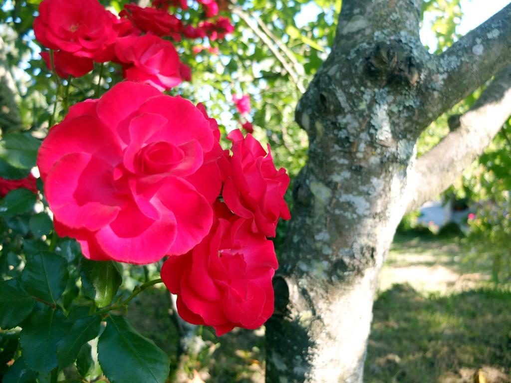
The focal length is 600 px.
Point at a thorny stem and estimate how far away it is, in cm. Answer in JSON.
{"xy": [130, 296], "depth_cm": 33.6}
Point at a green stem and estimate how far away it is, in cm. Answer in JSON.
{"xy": [58, 89], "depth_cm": 42.1}
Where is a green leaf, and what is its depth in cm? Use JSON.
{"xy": [43, 339], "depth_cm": 34.2}
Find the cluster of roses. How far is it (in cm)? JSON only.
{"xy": [170, 199], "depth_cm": 27.2}
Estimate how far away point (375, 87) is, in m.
0.453
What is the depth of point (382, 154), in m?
0.454
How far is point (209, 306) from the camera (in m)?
0.293
